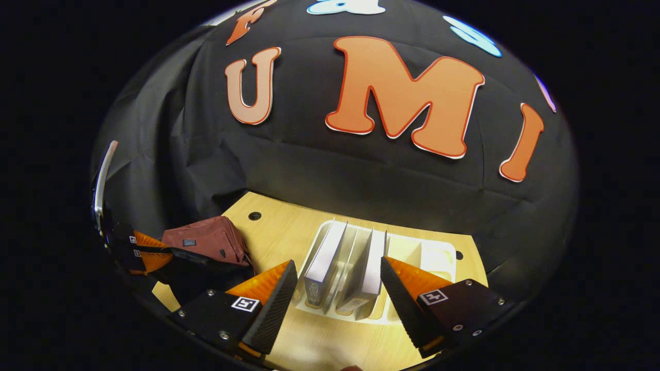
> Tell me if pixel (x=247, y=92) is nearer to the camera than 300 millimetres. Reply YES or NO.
NO.
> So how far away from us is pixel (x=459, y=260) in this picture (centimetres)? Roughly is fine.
44 centimetres.
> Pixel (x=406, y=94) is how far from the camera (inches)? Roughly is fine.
11 inches.
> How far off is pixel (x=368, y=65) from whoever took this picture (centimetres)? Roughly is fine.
25 centimetres.
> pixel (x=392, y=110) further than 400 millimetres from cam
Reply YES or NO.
NO.
